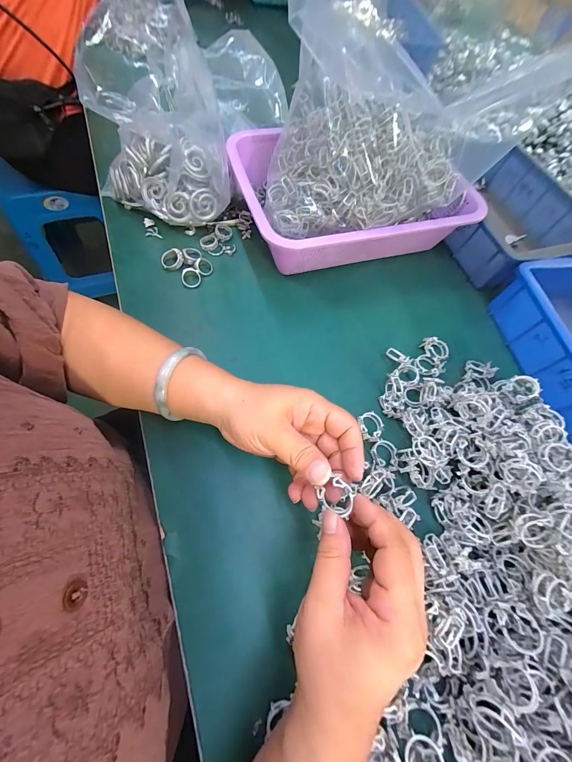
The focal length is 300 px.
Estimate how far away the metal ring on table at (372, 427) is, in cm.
31.4
